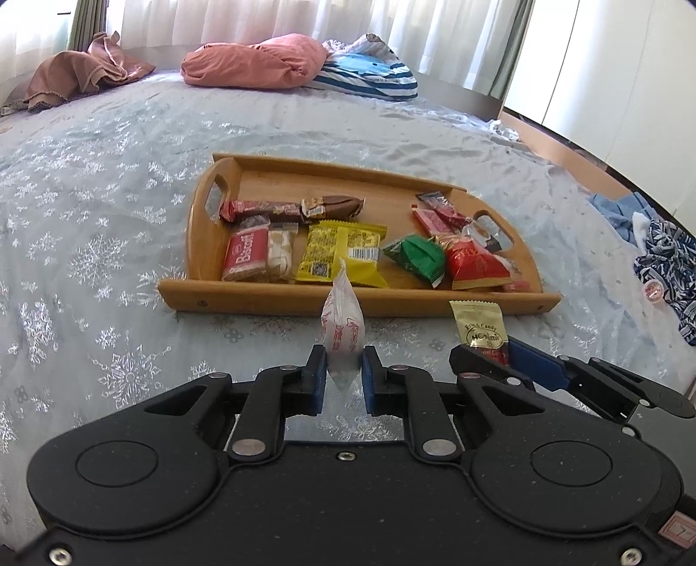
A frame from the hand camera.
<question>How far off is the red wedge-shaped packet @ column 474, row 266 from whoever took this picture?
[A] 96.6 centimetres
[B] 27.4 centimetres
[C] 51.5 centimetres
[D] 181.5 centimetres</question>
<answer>B</answer>
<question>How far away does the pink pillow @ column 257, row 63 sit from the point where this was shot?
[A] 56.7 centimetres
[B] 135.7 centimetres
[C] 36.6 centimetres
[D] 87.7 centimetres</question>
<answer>D</answer>
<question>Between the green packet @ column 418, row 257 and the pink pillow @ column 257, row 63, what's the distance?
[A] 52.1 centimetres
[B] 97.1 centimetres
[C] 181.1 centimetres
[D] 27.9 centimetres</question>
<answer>B</answer>
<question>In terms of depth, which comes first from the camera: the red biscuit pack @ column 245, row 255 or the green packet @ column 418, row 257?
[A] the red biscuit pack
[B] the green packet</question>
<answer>A</answer>
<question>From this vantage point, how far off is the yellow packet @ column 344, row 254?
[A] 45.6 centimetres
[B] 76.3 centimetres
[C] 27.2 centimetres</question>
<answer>C</answer>
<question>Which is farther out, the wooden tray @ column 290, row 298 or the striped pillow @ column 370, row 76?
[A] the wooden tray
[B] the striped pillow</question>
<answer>B</answer>
